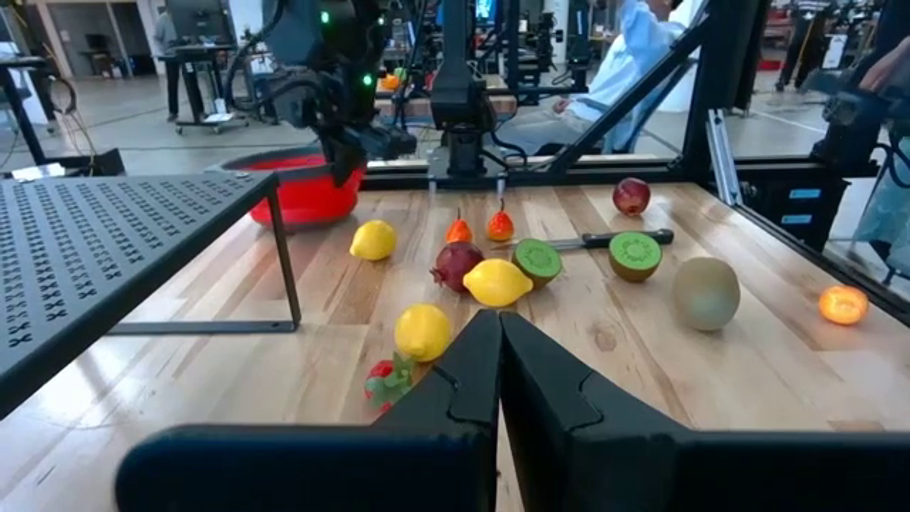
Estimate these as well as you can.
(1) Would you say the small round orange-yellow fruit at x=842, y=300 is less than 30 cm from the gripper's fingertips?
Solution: No
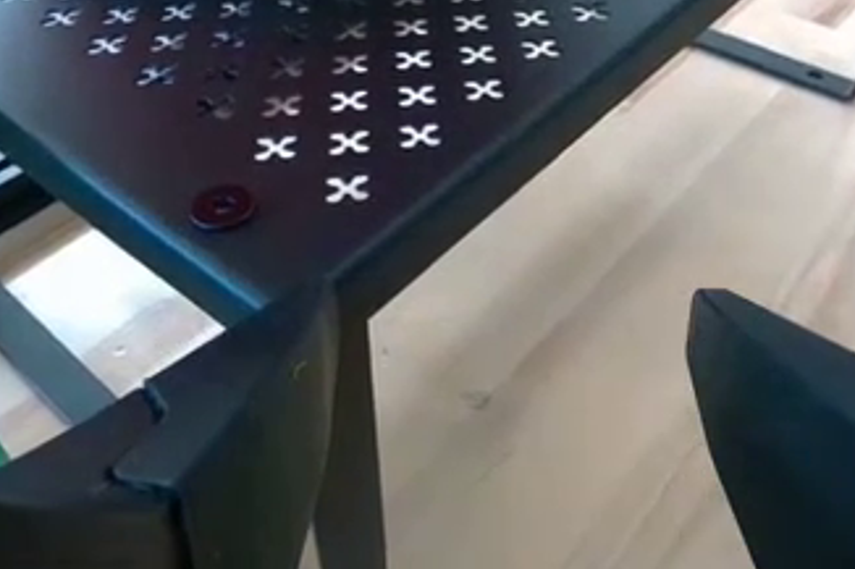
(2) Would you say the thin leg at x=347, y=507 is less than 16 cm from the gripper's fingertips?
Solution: Yes
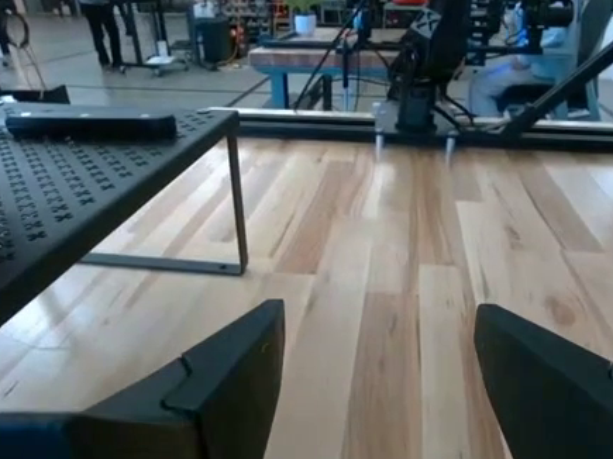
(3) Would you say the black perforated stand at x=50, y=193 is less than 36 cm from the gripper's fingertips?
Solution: Yes
